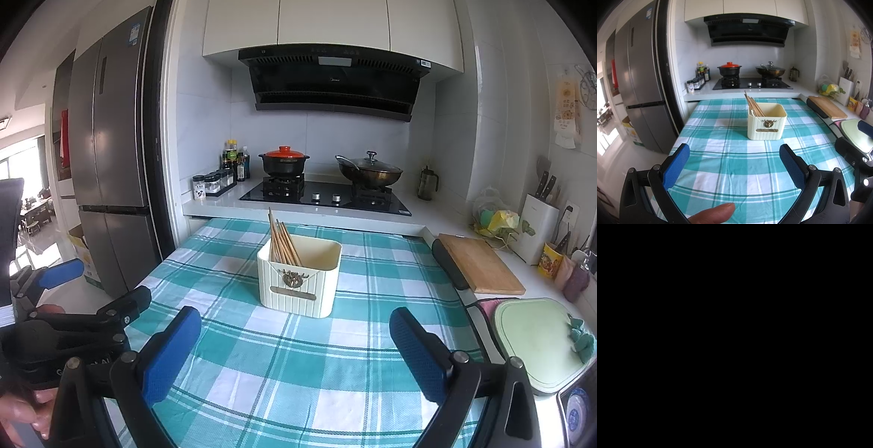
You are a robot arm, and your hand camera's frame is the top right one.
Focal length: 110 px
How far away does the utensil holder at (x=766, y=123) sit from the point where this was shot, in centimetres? 40.5 centimetres
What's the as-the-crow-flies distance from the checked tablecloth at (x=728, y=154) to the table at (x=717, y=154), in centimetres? 4.2 centimetres
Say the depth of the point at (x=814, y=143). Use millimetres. 390 millimetres
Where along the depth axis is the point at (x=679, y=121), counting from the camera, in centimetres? 89.3 centimetres
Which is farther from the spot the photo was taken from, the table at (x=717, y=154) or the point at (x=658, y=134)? the point at (x=658, y=134)
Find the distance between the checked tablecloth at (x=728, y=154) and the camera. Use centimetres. 39.8 centimetres
